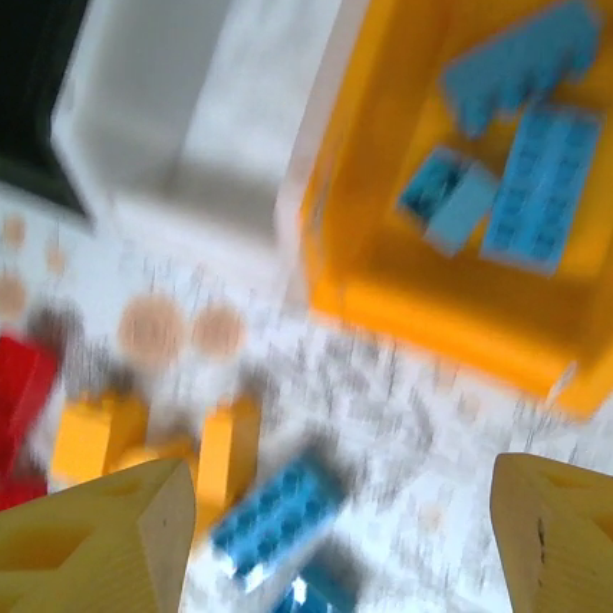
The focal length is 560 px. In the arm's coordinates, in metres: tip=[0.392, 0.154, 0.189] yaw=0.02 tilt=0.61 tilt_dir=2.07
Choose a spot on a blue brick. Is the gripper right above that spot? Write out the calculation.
Blue brick: at (282, 513)
Where the gripper would land: (456, 378)
Gap right in the image ≈ -0.079 m
Gap up in the image ≈ -0.061 m
Image right, in the arm's axes = (cos(yaw), sin(yaw)) = (cos(0.02), sin(0.02)) = (1.000, 0.020)
Image up, in the arm's axes = (-sin(yaw), cos(yaw)) = (-0.020, 1.000)
Move = gap right × image right + gap up × image up = -0.079 × (1.000, 0.020) + (-0.061) × (-0.020, 1.000) = (-0.078, -0.063) m
Goal = tip + move = (0.392, 0.154) + (-0.078, -0.063) = (0.314, 0.091) m
Length of the move = √((-0.078)² + (-0.063)²) = 0.100 m
Lined up (within 0.02 m)? 0.100 ≥ 0.02, so no
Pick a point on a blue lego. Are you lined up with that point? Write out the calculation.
Blue lego: at (556, 138)
Where the gripper would land: (456, 378)
Gap right in the image ≈ 0.047 m
Gap up in the image ≈ 0.100 m
Image right, in the arm's axes = (cos(yaw), sin(yaw)) = (cos(0.02), sin(0.02)) = (1.000, 0.020)
Image up, in the arm's axes = (-sin(yaw), cos(yaw)) = (-0.020, 1.000)
Move = gap right × image right + gap up × image up = 0.047 × (1.000, 0.020) + 0.100 × (-0.020, 1.000) = (0.045, 0.101) m
Goal = tip + move = (0.392, 0.154) + (0.045, 0.101) = (0.437, 0.255) m
Length of the move = √(0.045² + 0.101²) = 0.111 m
Lined up (within 0.02 m)? 0.111 ≥ 0.02, so no
